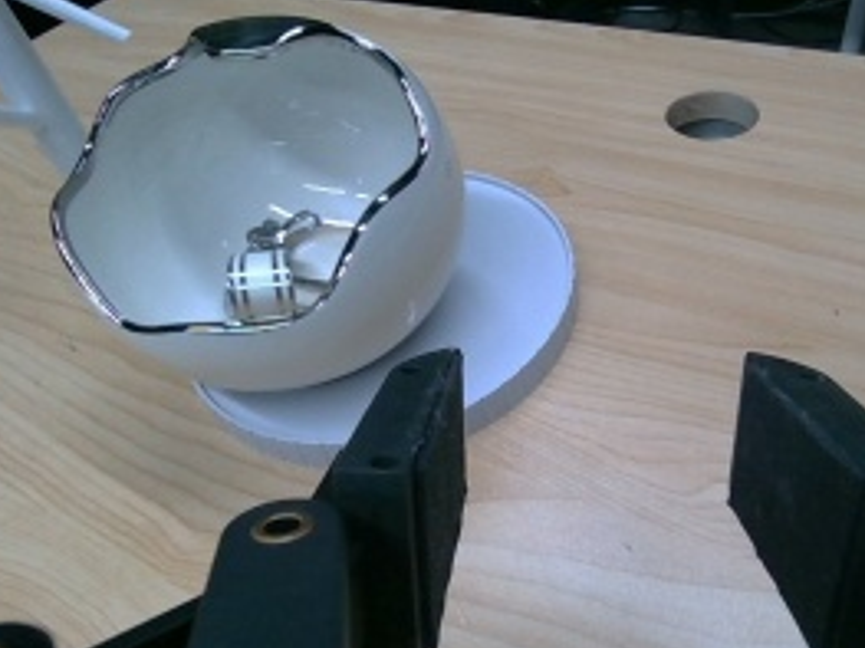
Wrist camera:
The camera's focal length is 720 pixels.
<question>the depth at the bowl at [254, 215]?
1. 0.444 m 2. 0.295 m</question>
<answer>2</answer>
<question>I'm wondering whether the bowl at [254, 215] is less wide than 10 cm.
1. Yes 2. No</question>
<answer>2</answer>
